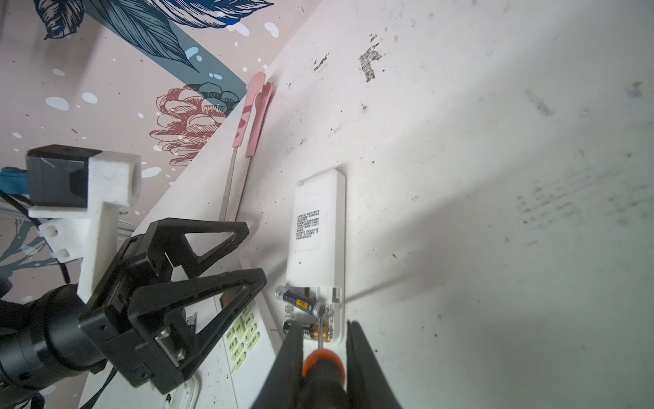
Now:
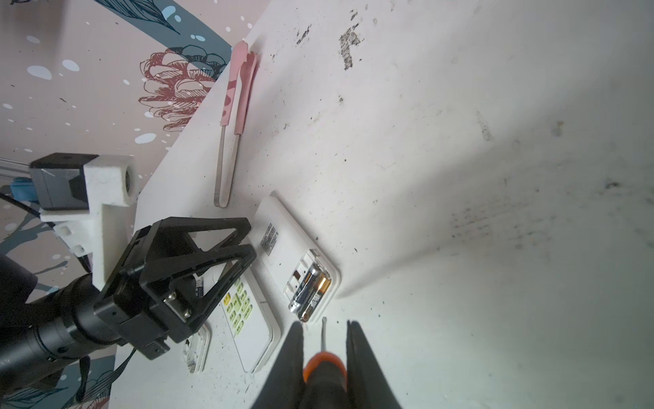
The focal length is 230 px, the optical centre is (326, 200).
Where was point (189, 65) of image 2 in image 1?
[204, 101]
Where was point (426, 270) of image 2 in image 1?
[495, 267]
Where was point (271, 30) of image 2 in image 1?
[287, 65]
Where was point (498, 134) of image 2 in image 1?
[558, 108]
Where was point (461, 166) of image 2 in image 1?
[518, 146]
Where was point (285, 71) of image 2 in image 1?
[302, 94]
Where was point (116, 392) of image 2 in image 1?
out of view
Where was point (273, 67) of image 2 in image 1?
[288, 94]
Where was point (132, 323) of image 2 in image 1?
moved
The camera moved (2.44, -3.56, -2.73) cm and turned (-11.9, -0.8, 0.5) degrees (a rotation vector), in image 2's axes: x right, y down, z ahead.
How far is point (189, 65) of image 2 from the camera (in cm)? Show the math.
Same point in image 1: (204, 101)
Lens distortion: small, but non-square pixels can throw off triangulation
Estimated depth ≈ 48.4 cm
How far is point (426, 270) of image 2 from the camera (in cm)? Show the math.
Same point in image 1: (495, 267)
Lens distortion: small
Without the rotation = (495, 267) rotated by (11.9, 0.8, -0.5) degrees = (494, 216)
Disparity in x = 494 − 426 = 68 px
Pixels from centre = 494 − 326 = 168 px
Depth = (focal length × move right − pixels from centre × move ahead) ÷ disparity = (230 × 2.44 − 168 × (-2.73)) ÷ 68 = (561.2 − (-458.64)) ÷ 68 = 1019.84 ÷ 68 = 15.0 cm
